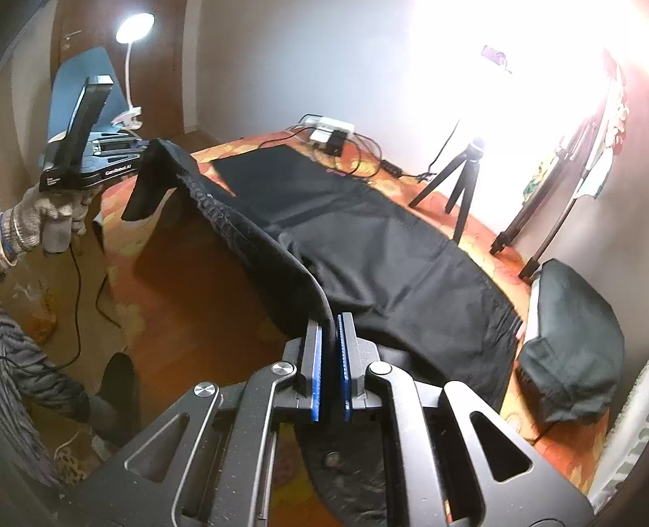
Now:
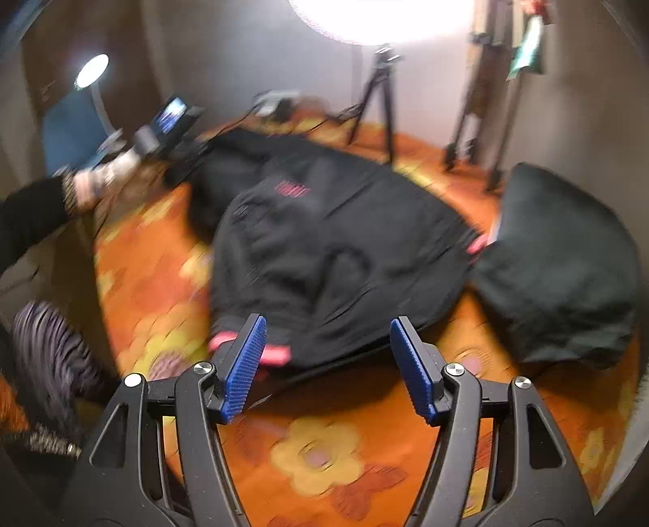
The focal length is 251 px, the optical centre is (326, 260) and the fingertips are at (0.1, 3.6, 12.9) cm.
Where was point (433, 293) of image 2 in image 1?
[495, 374]
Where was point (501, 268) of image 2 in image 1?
[542, 357]
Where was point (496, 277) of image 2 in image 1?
[538, 364]
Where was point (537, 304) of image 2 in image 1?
[560, 383]
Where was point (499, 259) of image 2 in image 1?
[541, 350]
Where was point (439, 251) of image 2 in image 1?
[497, 337]
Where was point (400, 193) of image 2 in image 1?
[468, 275]
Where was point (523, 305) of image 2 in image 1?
[552, 384]
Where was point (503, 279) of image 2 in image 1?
[543, 365]
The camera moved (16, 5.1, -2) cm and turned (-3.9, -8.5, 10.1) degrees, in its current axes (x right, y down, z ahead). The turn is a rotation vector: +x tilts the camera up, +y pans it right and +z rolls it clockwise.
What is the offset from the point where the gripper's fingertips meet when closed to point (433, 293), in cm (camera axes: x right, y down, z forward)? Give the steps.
Same point in image 1: (495, 374)
Lens distortion: too large to triangulate
Depth ≈ 23.0 cm
Right of the camera ≈ 10.6 cm
Down from the camera ≈ 3.3 cm
From the fingertips = (right, down, depth) - fingertips = (10.6, 3.3, 23.0) - (0.1, 3.6, 12.9) = (10.5, -0.3, 10.1) cm
Between the fingers? no
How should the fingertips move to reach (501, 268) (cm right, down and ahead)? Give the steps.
Same point in image 1: (542, 357)
Lens distortion: too large to triangulate
Depth ≈ 19.1 cm
Right of the camera ≈ 16.2 cm
Down from the camera ≈ 0.8 cm
From the fingertips = (right, down, depth) - fingertips = (16.2, 0.8, 19.1) - (0.1, 3.6, 12.9) = (16.1, -2.8, 6.2) cm
Between the fingers? no
